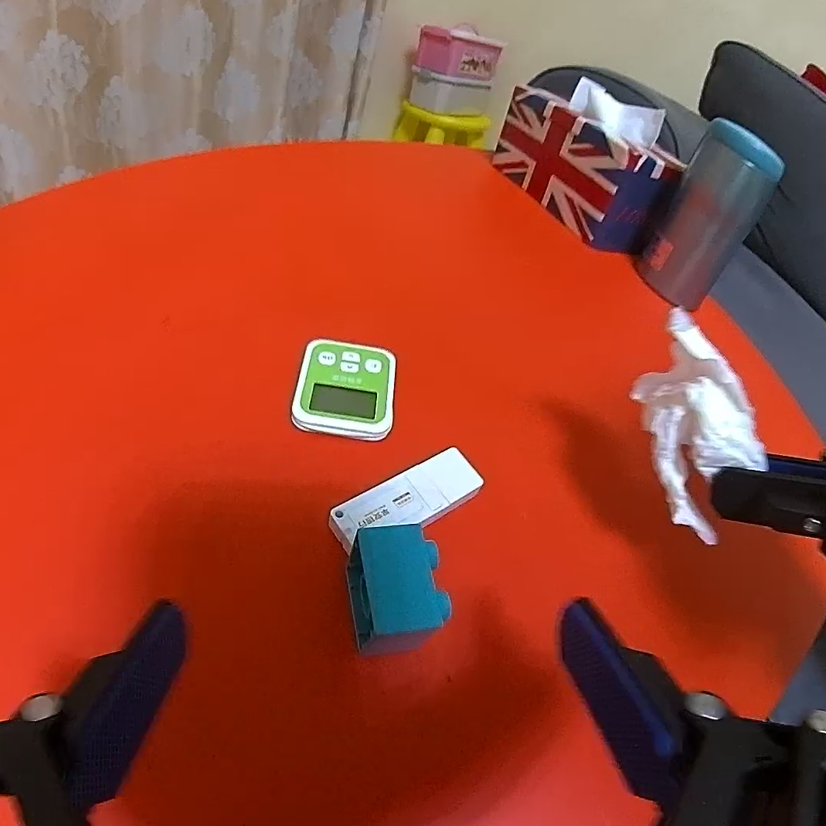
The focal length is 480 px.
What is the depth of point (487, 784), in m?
0.12
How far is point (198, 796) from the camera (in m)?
0.11
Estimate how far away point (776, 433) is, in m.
0.25
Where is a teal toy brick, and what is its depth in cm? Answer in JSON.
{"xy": [400, 608], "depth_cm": 12.3}
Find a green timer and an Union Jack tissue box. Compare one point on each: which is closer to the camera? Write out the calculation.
Green timer: at (345, 392), depth ≈ 19.1 cm
Union Jack tissue box: at (602, 186), depth ≈ 28.6 cm
Depths: 19.1 < 28.6
Answer: green timer
